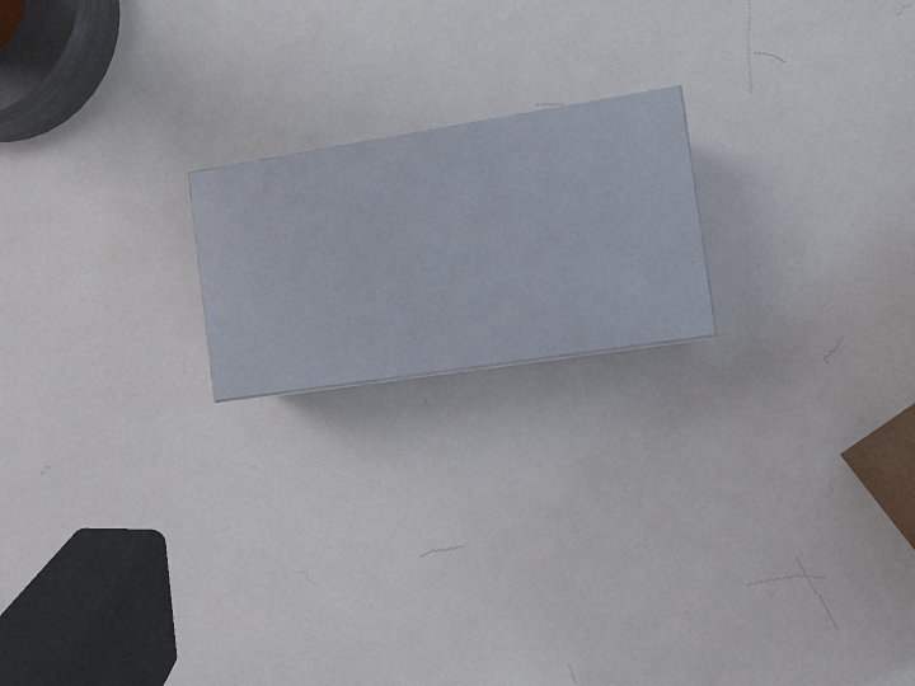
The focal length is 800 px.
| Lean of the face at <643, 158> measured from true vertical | 90° |
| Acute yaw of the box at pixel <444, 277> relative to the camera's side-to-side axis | 7° |
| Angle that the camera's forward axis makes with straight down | 9° |
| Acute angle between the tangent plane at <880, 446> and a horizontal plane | 90° |
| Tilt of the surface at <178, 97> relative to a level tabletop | 0° |
